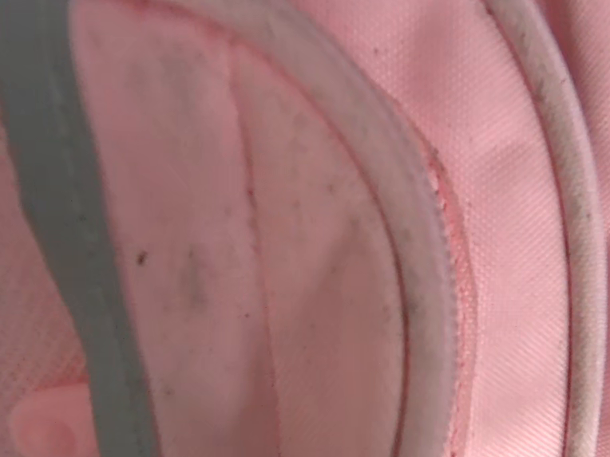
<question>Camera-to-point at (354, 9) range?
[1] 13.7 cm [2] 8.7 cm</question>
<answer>[2]</answer>
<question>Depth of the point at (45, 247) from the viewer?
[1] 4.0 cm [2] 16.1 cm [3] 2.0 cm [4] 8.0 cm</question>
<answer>[4]</answer>
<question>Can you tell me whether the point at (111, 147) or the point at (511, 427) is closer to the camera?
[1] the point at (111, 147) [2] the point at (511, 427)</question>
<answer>[1]</answer>
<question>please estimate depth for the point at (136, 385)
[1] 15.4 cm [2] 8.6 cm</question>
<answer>[2]</answer>
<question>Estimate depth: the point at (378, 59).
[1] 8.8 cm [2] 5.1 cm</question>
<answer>[1]</answer>
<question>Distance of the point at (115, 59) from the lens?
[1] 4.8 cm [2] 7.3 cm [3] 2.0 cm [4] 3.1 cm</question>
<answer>[2]</answer>
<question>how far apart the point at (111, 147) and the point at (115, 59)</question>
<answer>1.0 cm</answer>
